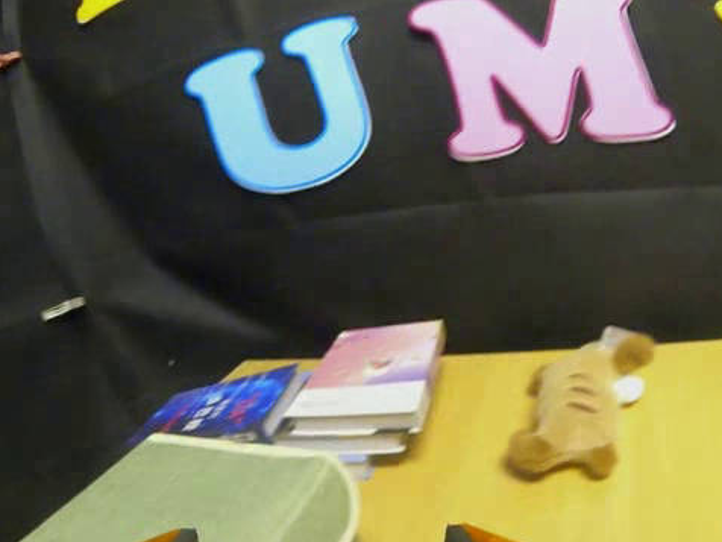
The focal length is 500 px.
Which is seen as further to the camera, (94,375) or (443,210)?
(94,375)

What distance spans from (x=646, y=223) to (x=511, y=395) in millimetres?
381

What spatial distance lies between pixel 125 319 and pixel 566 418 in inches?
38.90

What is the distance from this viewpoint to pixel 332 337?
952 mm

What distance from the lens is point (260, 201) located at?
0.899 meters

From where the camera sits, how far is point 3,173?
92.8cm

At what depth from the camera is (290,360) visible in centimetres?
98.7

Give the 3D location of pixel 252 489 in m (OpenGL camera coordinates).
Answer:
(-0.070, -0.163, -0.291)

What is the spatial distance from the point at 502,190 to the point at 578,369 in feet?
1.170

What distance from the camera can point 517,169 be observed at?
2.432 ft

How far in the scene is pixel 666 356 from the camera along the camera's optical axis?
63.9 cm

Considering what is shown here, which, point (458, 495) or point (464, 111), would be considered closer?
point (458, 495)

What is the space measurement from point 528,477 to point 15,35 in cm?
152.7

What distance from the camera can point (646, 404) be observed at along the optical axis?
1.742ft

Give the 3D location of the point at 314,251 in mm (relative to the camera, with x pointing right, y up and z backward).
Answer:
(-83, 42, -900)

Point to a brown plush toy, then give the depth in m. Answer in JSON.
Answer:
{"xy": [575, 413], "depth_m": 0.462}

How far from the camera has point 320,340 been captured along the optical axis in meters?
0.968

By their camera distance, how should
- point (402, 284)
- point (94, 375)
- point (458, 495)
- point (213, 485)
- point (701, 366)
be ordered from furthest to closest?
point (94, 375)
point (402, 284)
point (701, 366)
point (458, 495)
point (213, 485)

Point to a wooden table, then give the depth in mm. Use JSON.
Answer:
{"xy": [709, 497], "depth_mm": 340}
